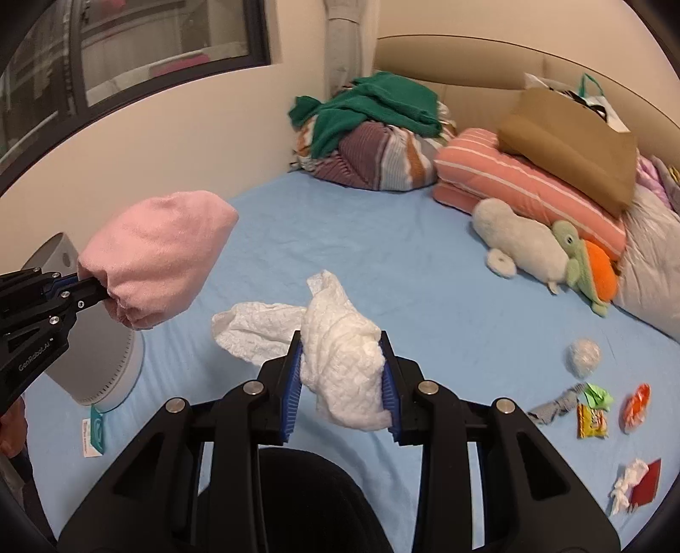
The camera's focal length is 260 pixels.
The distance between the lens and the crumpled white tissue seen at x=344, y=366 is 0.10 m.
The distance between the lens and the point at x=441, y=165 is 0.65 m.
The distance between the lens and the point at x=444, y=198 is 0.73 m.
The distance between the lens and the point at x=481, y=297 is 0.47 m.
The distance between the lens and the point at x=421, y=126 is 0.75 m.
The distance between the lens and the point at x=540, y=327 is 0.40 m.
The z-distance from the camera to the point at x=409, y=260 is 0.57 m.
